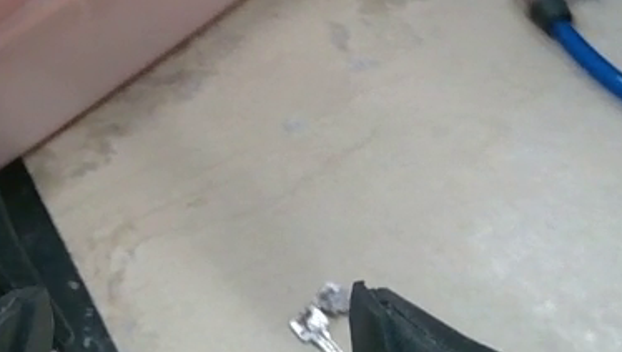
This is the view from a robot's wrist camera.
Relative to the camera, the point at [148, 146] sits at a depth of 545 mm.
From where the picture was taken, the point at [235, 226] is about 472 mm away.
The point at [83, 332] appears at a camera distance of 456 mm.
In the depth comparison of the point at [345, 50] and the point at [401, 238], the closer one is the point at [401, 238].
The point at [328, 180] sits 475 mm from the camera.
Between the point at [328, 180] and the point at [148, 146], the distance is 154 mm.
